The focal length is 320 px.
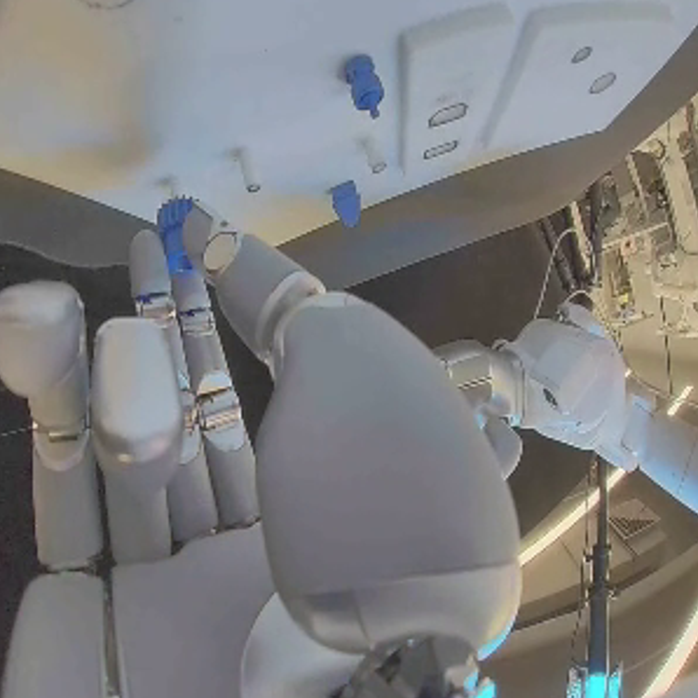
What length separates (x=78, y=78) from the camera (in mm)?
62

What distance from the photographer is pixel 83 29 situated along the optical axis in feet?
0.163

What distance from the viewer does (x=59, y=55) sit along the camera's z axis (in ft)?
0.166

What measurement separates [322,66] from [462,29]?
2.45 inches

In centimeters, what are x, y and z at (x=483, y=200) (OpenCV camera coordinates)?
(17.4, -14.5, 36.9)

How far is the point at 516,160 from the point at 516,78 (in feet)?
0.485

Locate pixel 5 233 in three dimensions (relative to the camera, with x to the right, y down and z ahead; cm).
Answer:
(-19.0, -5.4, 10.1)

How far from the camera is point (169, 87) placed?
0.289ft

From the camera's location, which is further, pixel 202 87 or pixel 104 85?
pixel 202 87

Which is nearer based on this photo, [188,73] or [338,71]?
[188,73]

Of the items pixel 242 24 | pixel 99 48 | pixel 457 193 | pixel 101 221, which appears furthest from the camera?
pixel 457 193

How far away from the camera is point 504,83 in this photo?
149 millimetres

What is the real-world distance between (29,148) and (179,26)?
2.99 inches

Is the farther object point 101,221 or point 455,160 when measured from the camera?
point 455,160

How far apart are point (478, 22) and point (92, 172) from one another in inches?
7.19

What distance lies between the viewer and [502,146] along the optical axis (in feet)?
0.732

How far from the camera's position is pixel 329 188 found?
0.742 feet

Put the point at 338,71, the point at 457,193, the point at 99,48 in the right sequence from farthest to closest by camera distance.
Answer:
the point at 457,193 → the point at 338,71 → the point at 99,48

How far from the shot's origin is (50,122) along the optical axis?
0.068 meters

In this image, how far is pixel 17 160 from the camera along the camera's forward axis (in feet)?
0.231

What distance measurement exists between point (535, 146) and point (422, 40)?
196 millimetres

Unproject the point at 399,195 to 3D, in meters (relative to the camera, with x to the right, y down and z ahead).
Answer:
(0.050, -0.113, 0.283)

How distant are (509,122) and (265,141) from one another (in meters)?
0.165
